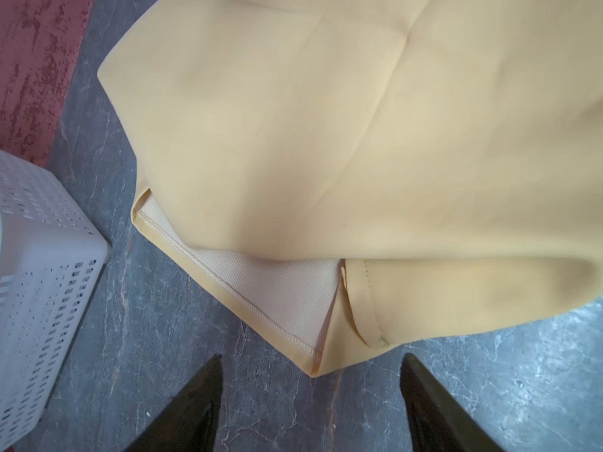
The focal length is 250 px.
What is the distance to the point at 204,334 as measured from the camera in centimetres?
24.5

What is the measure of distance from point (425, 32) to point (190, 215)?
20.8 centimetres

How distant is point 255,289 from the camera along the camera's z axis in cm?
22.1

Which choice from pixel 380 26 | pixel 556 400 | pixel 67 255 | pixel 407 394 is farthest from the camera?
pixel 67 255

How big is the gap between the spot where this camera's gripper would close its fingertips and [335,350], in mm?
83

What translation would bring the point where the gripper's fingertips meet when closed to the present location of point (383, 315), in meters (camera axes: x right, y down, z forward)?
(0.045, 0.001, 0.056)

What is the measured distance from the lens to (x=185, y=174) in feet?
0.69

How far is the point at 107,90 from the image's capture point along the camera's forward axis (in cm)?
24.3

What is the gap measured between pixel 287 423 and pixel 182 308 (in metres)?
0.14

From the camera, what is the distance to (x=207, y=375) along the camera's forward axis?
3.31 inches

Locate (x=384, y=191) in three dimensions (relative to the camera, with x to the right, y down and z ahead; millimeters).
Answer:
(51, -19, 151)

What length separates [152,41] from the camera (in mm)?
253

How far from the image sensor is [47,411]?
361 mm

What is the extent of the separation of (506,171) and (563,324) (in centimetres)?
8.4

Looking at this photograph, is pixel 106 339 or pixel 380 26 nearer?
pixel 380 26

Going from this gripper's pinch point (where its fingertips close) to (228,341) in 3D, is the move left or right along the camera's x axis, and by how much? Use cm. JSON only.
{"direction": "left", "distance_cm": 6.9}

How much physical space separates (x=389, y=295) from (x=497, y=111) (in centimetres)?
11.8

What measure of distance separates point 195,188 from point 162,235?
0.10 metres

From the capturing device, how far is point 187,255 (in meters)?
0.26

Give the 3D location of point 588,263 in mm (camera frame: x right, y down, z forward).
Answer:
(122, 15, 102)

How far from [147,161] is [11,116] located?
1.137ft

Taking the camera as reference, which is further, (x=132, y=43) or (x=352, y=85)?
(x=132, y=43)

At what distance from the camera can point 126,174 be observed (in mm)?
319

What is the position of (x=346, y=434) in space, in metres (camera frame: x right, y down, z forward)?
(0.032, 0.138, 0.179)

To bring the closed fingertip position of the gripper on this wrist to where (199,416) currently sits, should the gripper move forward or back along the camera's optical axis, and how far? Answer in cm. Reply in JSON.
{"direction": "back", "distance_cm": 1.7}

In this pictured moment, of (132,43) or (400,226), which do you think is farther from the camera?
(132,43)

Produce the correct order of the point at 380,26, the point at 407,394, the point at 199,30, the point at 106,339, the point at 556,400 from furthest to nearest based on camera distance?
the point at 106,339, the point at 199,30, the point at 380,26, the point at 556,400, the point at 407,394
